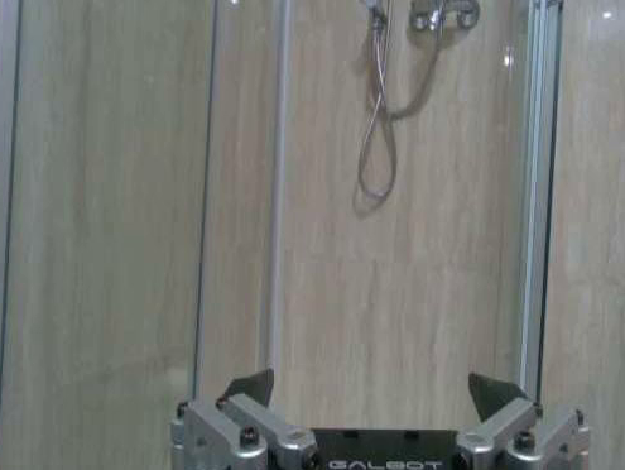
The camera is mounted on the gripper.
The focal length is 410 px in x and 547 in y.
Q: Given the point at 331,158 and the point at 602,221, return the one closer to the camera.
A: point at 602,221
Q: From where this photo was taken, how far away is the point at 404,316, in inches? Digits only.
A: 47.4
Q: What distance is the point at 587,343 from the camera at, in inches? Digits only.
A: 40.4
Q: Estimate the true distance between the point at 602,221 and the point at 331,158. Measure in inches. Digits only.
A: 30.8
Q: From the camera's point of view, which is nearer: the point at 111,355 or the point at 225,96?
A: point at 111,355
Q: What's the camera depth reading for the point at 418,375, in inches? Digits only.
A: 46.5
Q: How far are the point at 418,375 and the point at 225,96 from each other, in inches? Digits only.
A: 31.8
